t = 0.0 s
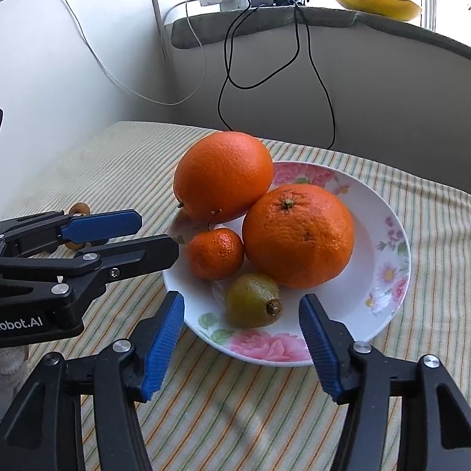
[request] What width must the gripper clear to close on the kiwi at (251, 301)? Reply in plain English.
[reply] The kiwi at (251, 301) measures 32 millimeters across.
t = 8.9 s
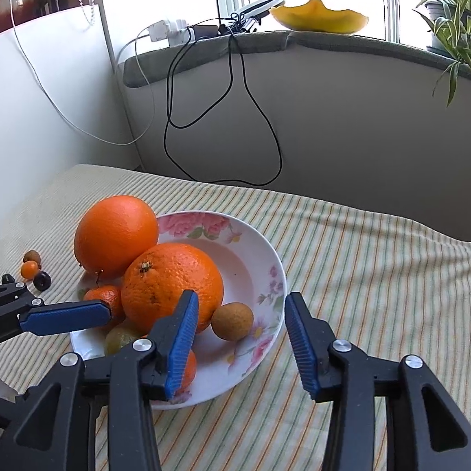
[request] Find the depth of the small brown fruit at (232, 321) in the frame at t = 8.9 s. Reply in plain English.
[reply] The picture puts the small brown fruit at (232, 321) in the frame at t = 8.9 s at a depth of 146 millimeters.
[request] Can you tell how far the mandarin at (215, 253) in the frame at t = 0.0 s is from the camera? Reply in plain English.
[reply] The depth of the mandarin at (215, 253) in the frame at t = 0.0 s is 147 millimeters.
